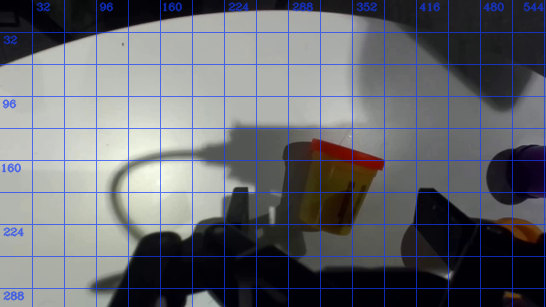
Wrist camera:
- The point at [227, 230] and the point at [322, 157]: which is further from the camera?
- the point at [322, 157]
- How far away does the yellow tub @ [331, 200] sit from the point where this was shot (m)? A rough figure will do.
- approx. 0.20 meters
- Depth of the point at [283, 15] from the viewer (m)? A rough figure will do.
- approx. 0.24 meters
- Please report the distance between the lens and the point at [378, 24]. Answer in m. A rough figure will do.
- approx. 0.25 meters
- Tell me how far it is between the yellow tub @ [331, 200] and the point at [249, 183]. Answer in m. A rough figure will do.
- approx. 0.06 meters
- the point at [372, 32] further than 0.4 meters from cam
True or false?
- false
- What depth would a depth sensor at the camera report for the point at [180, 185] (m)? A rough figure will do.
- approx. 0.23 meters
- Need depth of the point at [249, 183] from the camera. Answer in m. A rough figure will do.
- approx. 0.23 meters
